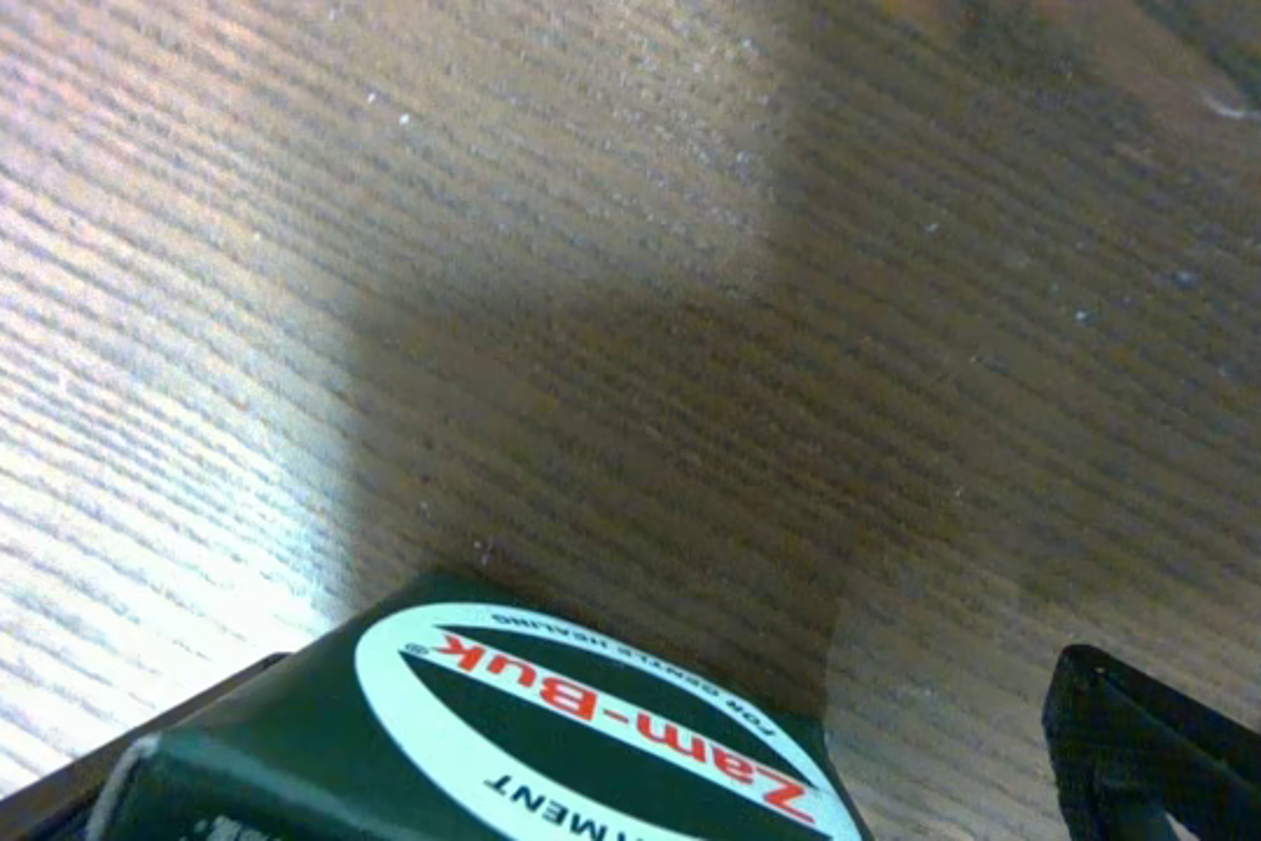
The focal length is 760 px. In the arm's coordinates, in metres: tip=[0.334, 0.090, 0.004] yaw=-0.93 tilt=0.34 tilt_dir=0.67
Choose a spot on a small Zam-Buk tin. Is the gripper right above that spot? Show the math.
Small Zam-Buk tin: pixel (570, 725)
Spot straight below the gripper: (659, 691)
Offset right in the picture ≈ -0.009 m
Offset up in the picture ≈ 0.004 m
Picture right, in the arm's axes = (cos(yaw), sin(yaw)) = (cos(-0.93), sin(-0.93)) = (0.598, -0.802)
Picture up, in the arm's axes = (-sin(yaw), cos(yaw)) = (0.802, 0.598)
Move = offset right × picture right + offset up × picture up = -0.009 × (0.598, -0.802) + 0.004 × (0.802, 0.598) = (-0.002, 0.010) m
Goal = tip + move = (0.334, 0.090) + (-0.002, 0.010) = (0.332, 0.100) m
Distance to move = √((-0.002)² + 0.010²) = 0.010 m
Lined up (within 0.02 m)? 0.010 < 0.02, so yes
